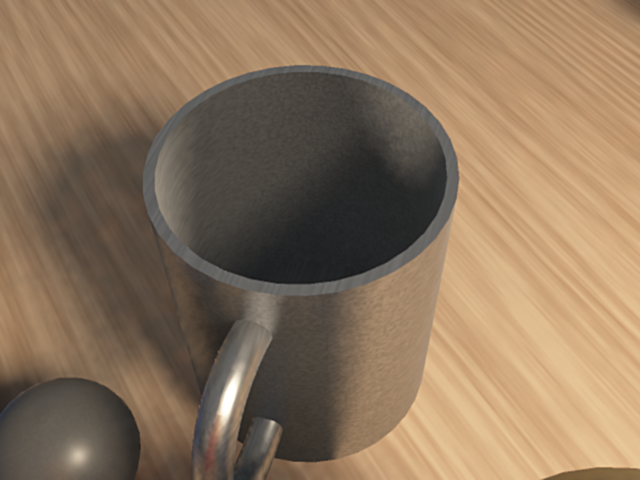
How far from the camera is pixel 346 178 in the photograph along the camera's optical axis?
24.8cm

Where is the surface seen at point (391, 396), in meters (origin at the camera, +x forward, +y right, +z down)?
(0.226, 0.021, 0.046)

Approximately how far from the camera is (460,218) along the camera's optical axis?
0.304 metres

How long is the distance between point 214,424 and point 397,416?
91 millimetres

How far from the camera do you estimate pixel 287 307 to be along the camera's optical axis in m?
0.173

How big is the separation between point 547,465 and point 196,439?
4.91 inches

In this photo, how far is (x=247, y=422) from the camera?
0.752 ft

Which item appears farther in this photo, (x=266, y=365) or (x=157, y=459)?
(x=157, y=459)

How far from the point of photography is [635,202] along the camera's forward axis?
0.308m

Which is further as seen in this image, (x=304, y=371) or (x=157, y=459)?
(x=157, y=459)

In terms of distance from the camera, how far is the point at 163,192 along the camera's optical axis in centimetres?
20.2

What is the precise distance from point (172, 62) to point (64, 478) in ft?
0.728

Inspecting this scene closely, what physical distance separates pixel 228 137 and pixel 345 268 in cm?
8.0

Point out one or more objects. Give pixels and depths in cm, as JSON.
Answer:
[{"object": "mug", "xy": [301, 218], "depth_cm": 26.7}]

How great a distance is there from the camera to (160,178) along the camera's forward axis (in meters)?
0.199

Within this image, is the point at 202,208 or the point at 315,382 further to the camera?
the point at 202,208

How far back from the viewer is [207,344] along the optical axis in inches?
8.02

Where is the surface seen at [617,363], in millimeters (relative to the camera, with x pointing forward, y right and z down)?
(263, 102, 43)
